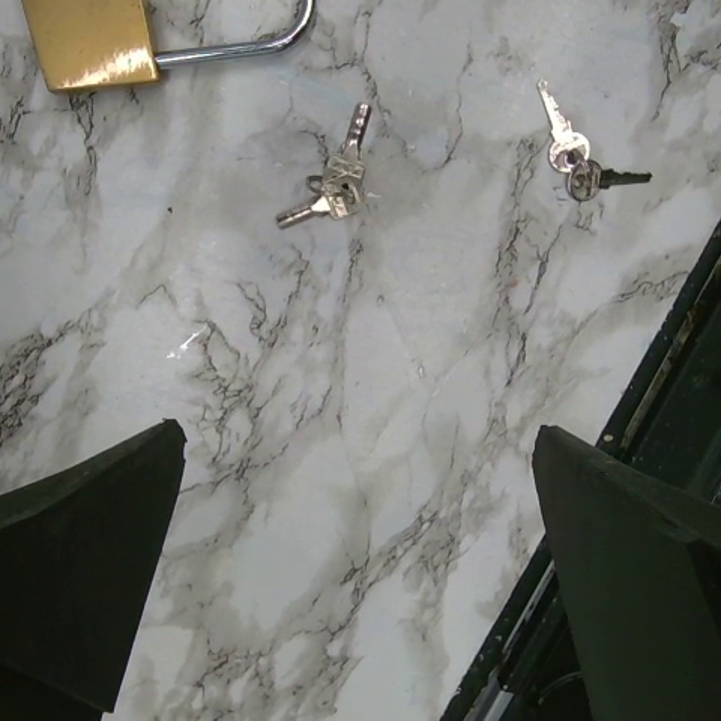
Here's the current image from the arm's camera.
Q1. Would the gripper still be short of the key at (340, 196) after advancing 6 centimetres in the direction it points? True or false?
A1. true

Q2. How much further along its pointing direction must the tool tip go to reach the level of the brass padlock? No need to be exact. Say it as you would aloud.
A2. seventeen centimetres

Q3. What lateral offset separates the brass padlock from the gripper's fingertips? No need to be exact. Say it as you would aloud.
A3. left eleven centimetres

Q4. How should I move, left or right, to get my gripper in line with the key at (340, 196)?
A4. left

